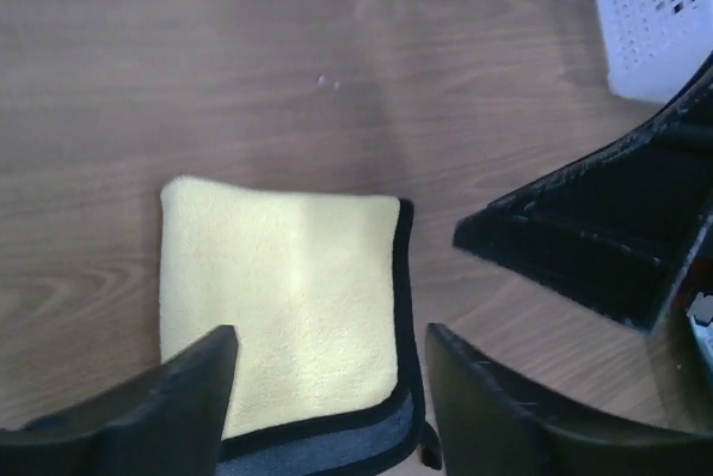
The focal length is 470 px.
Measured at the fingertips, my distance to the yellow towel seen at (292, 268) is 12 cm.
Distance from the claw tips to the white basket seen at (658, 31) is estimated at 42 cm.
